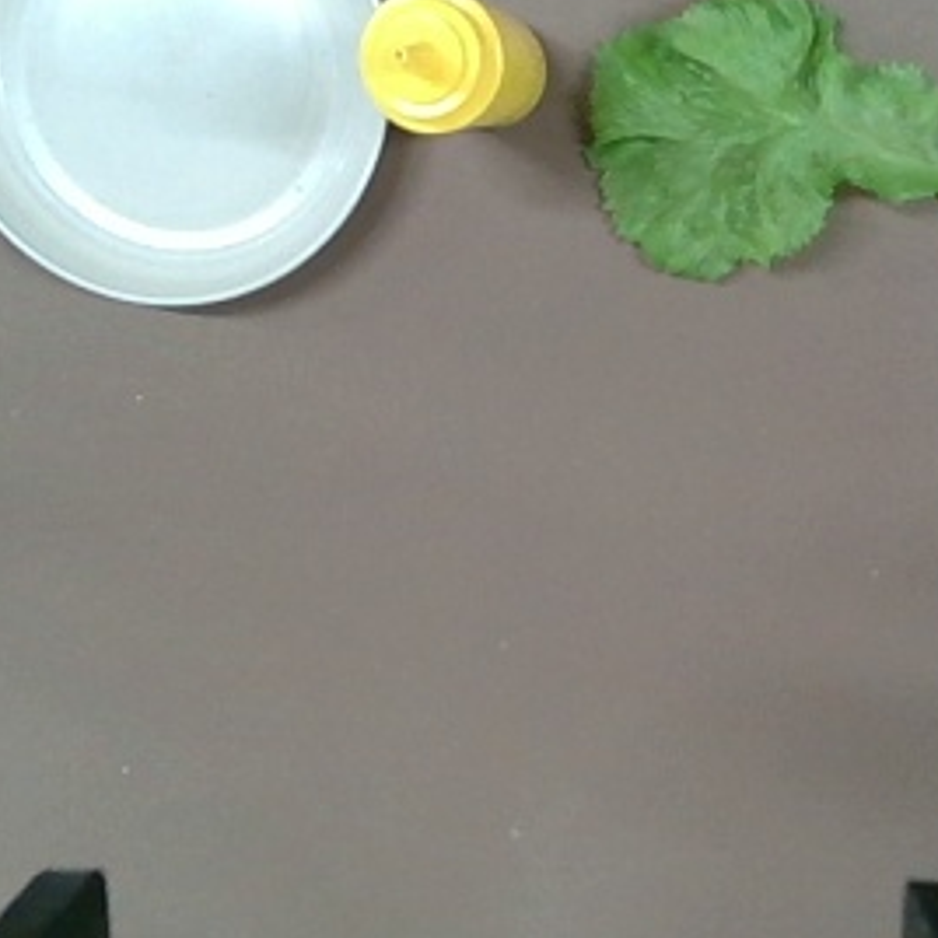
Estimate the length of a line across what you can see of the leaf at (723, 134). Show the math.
True size ≈ 14.4 cm
Endpoints: (596, 169), (930, 79)
Size in pixels = √((930 - 596)² + (169 - 79)²) = 346 px
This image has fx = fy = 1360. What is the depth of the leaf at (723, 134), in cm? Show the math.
Depth = focal length · true size / size in pixels = 1360 · 14.4 / 346 = 56.6 cm
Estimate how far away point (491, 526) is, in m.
0.621
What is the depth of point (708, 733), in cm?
63.6
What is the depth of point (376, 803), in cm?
65.3
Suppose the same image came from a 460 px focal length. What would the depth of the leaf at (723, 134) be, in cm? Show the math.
Depth = focal length · true size / size in pixels = 460 · 14.4 / 346 = 19.1 cm
